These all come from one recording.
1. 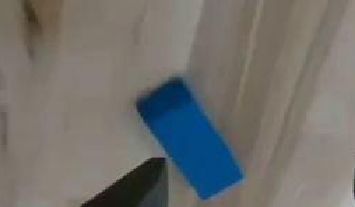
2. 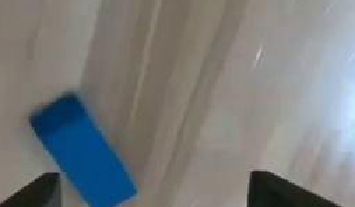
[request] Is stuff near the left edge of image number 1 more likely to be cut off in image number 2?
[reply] yes
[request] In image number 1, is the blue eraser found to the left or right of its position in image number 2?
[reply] right
